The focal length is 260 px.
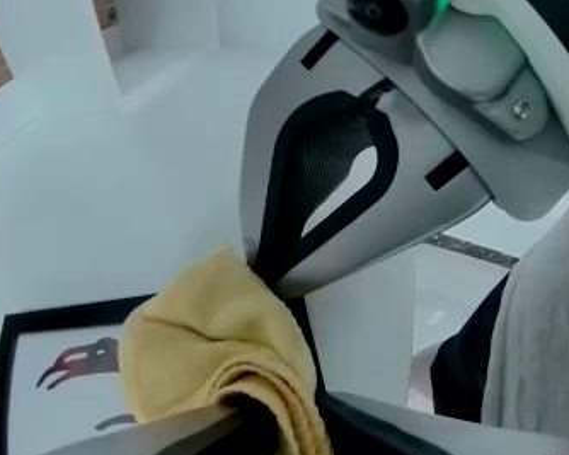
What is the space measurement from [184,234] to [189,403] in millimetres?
108

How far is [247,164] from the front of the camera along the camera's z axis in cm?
11.2

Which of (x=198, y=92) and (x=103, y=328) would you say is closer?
(x=103, y=328)

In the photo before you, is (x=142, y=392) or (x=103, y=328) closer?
(x=142, y=392)

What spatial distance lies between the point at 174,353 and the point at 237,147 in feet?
0.610

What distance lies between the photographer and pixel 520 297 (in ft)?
0.481

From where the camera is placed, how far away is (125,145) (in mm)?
245

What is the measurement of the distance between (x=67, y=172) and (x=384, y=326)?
315mm

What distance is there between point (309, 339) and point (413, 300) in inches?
2.77

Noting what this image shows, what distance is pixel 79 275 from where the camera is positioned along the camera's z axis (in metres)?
0.146

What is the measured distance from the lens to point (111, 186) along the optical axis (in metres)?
0.203

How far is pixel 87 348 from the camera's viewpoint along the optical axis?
11.4 cm

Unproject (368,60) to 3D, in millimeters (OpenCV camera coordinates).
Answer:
(28, -57, 79)

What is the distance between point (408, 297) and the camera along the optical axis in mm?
144

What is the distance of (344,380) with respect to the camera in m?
0.112

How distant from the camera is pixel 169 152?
23.2 centimetres

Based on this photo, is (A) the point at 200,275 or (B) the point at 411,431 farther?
(A) the point at 200,275

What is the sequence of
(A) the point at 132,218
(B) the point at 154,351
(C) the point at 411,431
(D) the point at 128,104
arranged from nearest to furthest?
(C) the point at 411,431
(B) the point at 154,351
(A) the point at 132,218
(D) the point at 128,104

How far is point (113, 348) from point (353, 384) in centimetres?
13.1

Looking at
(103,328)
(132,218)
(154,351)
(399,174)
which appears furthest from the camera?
(132,218)

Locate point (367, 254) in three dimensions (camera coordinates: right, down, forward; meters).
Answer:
(0.030, 0.009, 0.090)

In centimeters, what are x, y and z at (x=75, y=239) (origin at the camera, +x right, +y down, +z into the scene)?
(-15.8, 0.4, 16.6)

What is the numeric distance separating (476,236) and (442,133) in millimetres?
1253
